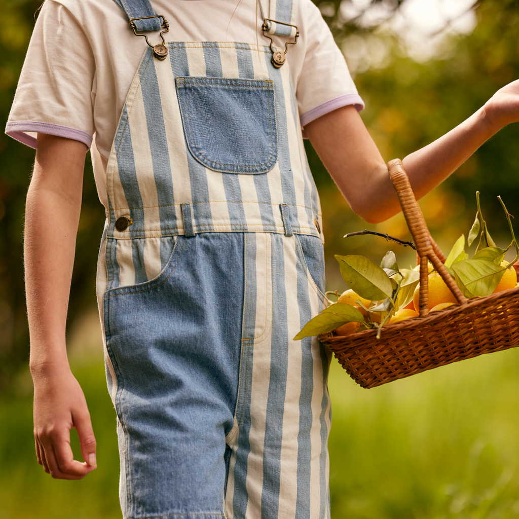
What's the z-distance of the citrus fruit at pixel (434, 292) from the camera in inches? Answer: That's 47.1 inches.
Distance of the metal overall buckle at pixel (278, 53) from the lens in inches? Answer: I'd estimate 49.7 inches.
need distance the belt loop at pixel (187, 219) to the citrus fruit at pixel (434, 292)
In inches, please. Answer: Roughly 13.3 inches.
